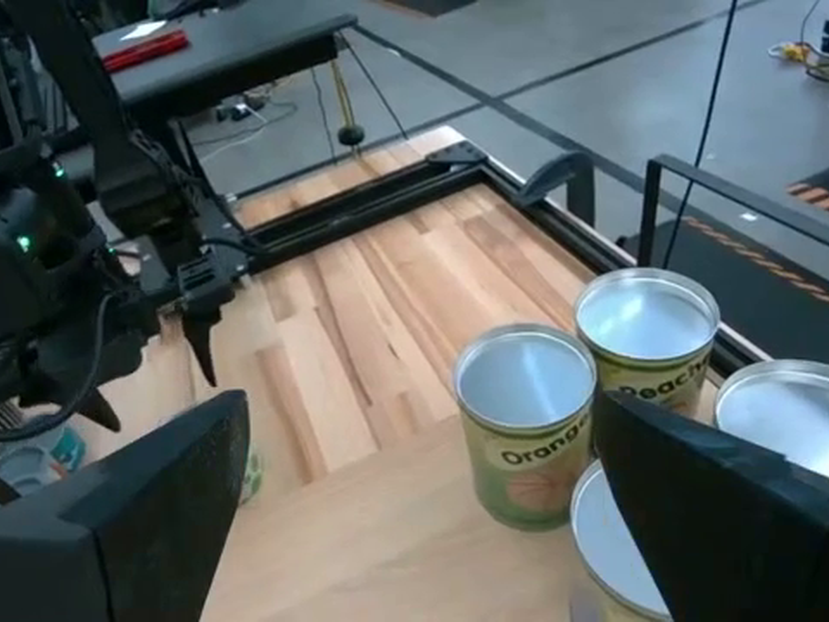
Question: Does aligning the hand with the cylindrical silver-topped can at (798, 406) involve moving right?
Answer: yes

Question: Is the cylindrical silver-topped can at (798, 406) beyond where the jaws end up after a 0.3 m advance along their pointing direction?
Answer: no

